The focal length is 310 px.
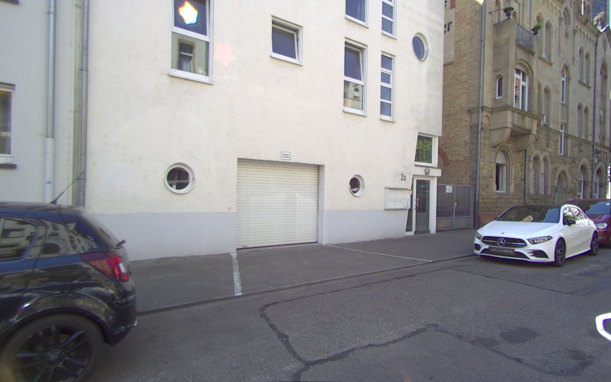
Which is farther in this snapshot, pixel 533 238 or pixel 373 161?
pixel 373 161

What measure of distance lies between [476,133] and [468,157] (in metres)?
1.09

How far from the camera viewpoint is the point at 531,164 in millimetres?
17852

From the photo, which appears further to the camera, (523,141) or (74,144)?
(523,141)

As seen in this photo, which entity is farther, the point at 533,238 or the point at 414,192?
the point at 414,192

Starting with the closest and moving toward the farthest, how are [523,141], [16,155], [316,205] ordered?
[16,155] → [316,205] → [523,141]

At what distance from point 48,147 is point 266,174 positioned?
15.3ft

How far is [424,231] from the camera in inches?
478

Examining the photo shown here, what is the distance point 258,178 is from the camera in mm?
8530

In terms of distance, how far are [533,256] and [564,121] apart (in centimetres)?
1825

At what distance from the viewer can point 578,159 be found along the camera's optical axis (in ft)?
71.0

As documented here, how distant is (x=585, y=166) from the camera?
2239 cm

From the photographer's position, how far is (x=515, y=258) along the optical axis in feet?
25.4

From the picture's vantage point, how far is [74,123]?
238 inches

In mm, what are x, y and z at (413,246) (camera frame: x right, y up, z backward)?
(3100, -1517, -9223)

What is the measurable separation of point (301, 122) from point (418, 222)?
6917 millimetres

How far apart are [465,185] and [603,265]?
25.8ft

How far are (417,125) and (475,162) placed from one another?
14.9 ft

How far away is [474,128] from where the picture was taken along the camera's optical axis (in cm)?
1445

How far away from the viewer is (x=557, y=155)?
1941cm

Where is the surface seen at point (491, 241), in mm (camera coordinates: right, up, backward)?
(4489, -1137, -7641)

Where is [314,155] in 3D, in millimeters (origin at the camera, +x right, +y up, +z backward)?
(200, 1052, -9159)

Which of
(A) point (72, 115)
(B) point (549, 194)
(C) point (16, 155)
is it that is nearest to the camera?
(C) point (16, 155)
